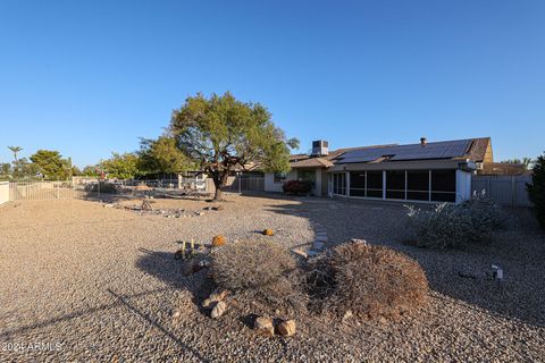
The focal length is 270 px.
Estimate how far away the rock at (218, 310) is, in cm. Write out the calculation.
Endpoints: (225, 301), (211, 317)
Actual size ≈ 28.5 cm
Size in pixels = √((225 − 211)² + (317 − 301)²) = 21 px
Depth = focal length × actual size ÷ size in pixels = 270 × 28.5 ÷ 21 = 366.4 cm
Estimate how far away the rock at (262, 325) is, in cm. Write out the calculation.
Endpoints: (253, 327), (274, 327)
Actual size ≈ 25.1 cm
Size in pixels = 274 − 253 = 21 px
Depth = focal length × actual size ÷ size in pixels = 270 × 25.1 ÷ 21 = 322.7 cm
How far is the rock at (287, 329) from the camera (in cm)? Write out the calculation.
Endpoints: (276, 327), (296, 327)
Actual size ≈ 24.6 cm
Size in pixels = 296 − 276 = 20 px
Depth = focal length × actual size ÷ size in pixels = 270 × 24.6 ÷ 20 = 332.1 cm
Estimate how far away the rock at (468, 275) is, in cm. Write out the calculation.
Endpoints: (457, 273), (477, 276)
Actual size ≈ 37.1 cm
Size in pixels = √((477 − 457)² + (276 − 273)²) = 20 px
Depth = focal length × actual size ÷ size in pixels = 270 × 37.1 ÷ 20 = 500.9 cm
